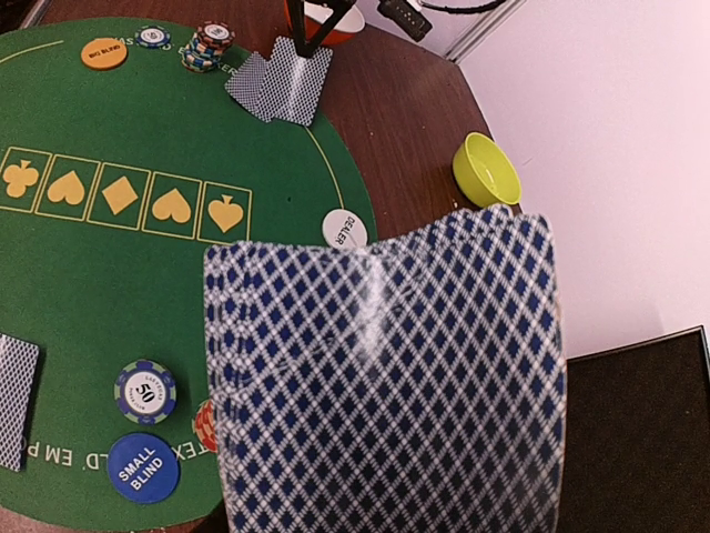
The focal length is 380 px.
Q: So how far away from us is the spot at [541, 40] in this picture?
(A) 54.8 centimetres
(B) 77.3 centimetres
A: (A) 54.8 centimetres
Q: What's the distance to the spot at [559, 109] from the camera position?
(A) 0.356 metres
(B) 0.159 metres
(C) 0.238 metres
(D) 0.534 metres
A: (D) 0.534 metres
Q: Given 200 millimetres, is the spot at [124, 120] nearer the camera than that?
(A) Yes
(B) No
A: (B) No
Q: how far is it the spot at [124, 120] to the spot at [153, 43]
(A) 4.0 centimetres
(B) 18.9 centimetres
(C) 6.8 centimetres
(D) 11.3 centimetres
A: (D) 11.3 centimetres
